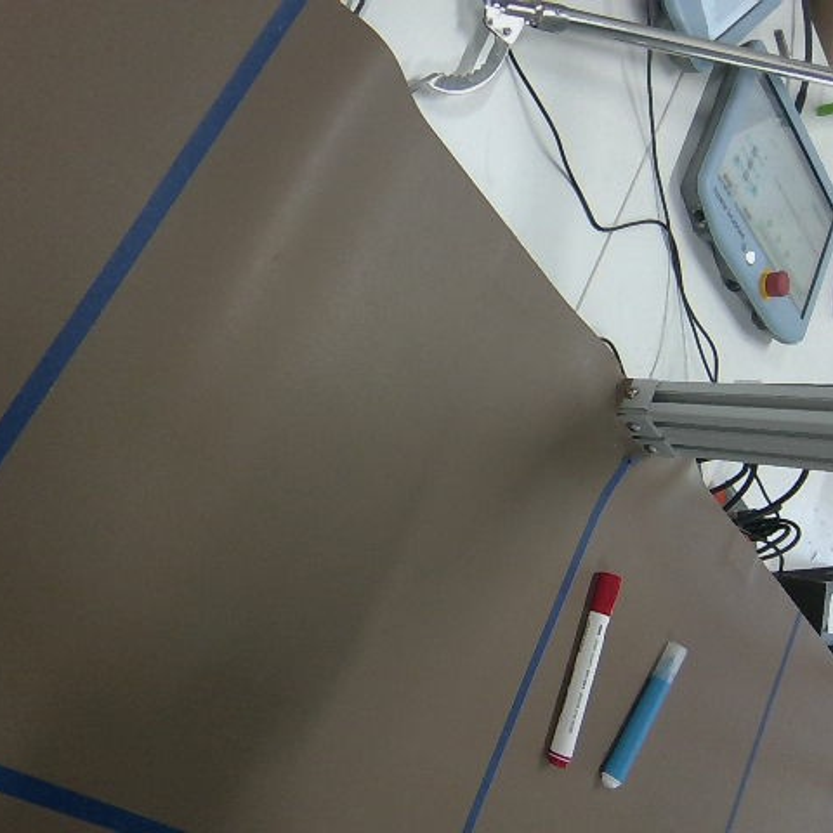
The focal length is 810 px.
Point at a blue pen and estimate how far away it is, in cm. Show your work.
Location: (639, 724)
Edge pixels: (607, 787), (678, 644)
Size in the image = sqrt((678 - 607)^2 + (787 - 644)^2) = 160 px
Real size ≈ 13.4 cm
Distance from the camera = focal length * real size / size in the image = 810 * 13.4 / 160 = 67.8 cm
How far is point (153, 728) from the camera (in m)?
0.39
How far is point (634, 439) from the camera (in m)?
0.62
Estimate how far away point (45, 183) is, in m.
0.34
